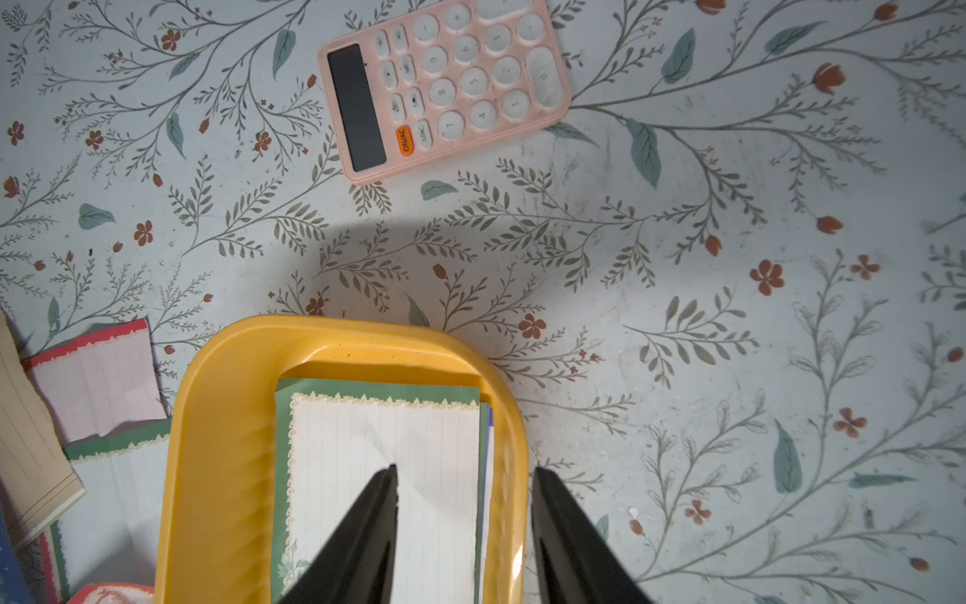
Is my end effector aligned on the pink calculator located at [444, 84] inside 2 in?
No.
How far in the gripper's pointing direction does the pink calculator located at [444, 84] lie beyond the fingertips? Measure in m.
0.168 m forward.
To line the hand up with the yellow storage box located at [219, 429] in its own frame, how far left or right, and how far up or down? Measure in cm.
It's 13.1 cm left and 4.9 cm down.
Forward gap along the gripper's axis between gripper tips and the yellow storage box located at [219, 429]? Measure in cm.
6.6 cm or so.
